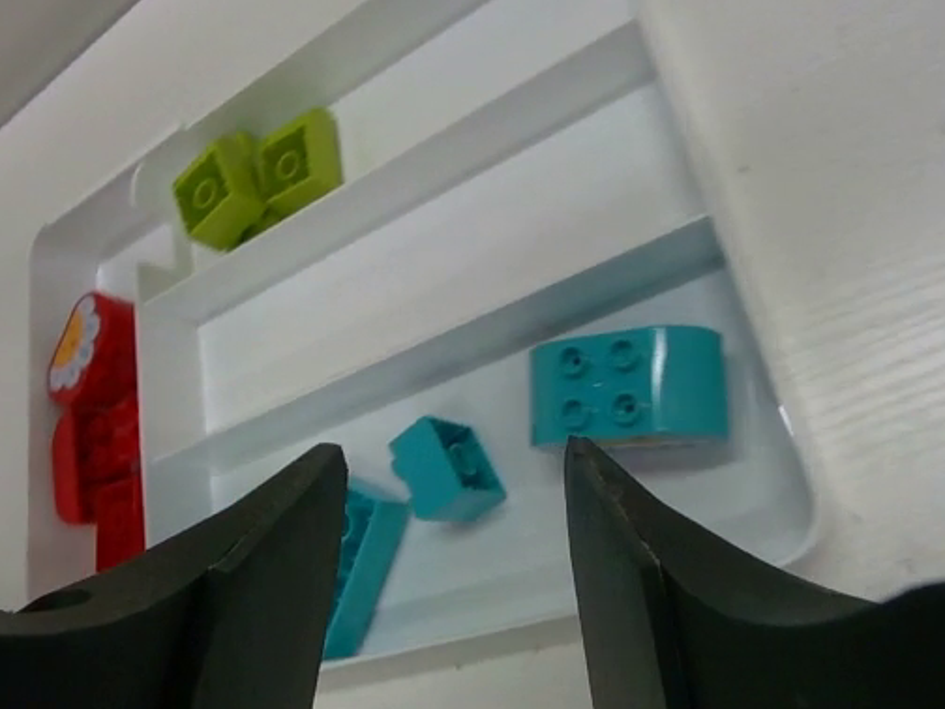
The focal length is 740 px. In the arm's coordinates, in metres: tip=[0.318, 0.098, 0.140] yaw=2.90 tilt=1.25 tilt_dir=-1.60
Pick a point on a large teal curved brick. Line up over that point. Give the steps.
Large teal curved brick: at (636, 385)
Where the gripper would land: (659, 509)
Offset right in the picture ≈ 0.010 m, ignoring height (the point only appears left of the landing spot because of the viewpoint)
Offset up in the picture ≈ 0.031 m
Picture right, in the arm's axes = (cos(yaw), sin(yaw)) = (cos(2.90), sin(2.90)) = (-0.971, 0.239)
Picture up, in the arm's axes = (-sin(yaw), cos(yaw)) = (-0.239, -0.971)
Move = offset right × picture right + offset up × picture up = 0.010 × (-0.971, 0.239) + 0.031 × (-0.239, -0.971) = (-0.017, -0.028) m
Target = tip + move = (0.318, 0.098) + (-0.017, -0.028) = (0.301, 0.070) m
Distance to move = √((-0.017)² + (-0.028)²) = 0.033 m
Lined up already (within 0.02 m)? 0.033 ≥ 0.02, so no
